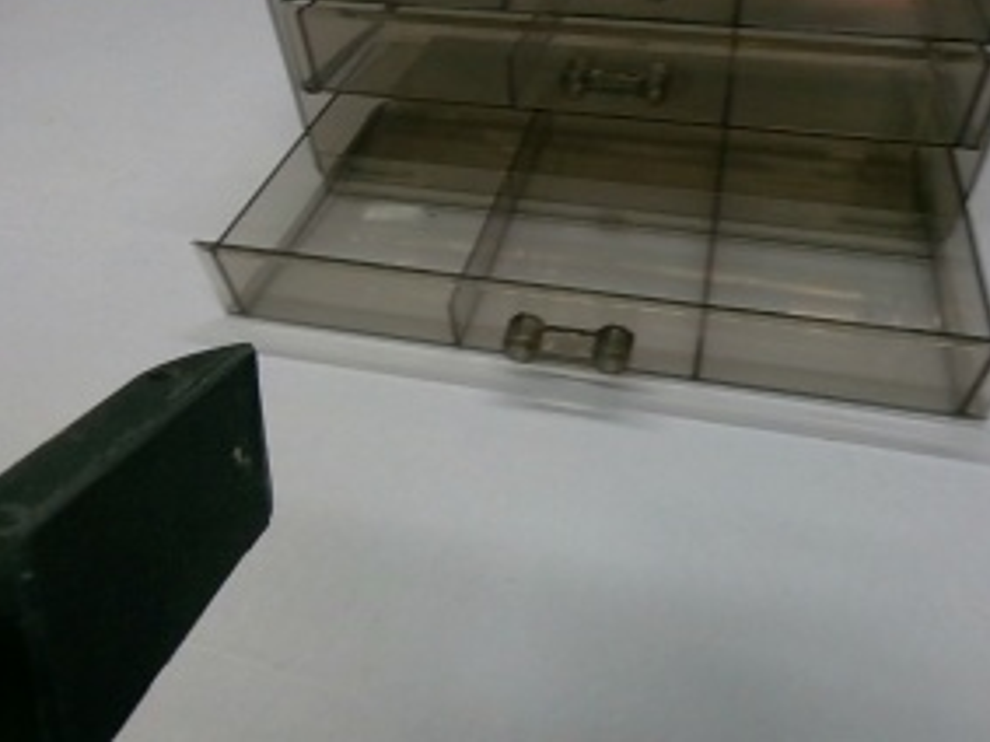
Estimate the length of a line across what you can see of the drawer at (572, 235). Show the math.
Physical size ~ 23.6 cm
Edges: (256, 197), (982, 285)
Size in the image = sqrt((982 - 256)**2 + (285 - 197)**2) = 731 px
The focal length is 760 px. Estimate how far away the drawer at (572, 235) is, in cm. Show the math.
Depth = focal length * physical size / size in the image = 760 * 23.6 / 731 = 24.5 cm
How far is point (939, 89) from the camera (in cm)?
22.8
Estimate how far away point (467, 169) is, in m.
0.298
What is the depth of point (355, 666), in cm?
16.4
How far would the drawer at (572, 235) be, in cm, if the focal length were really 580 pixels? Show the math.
Depth = focal length * physical size / size in the image = 580 * 23.6 / 731 = 18.7 cm
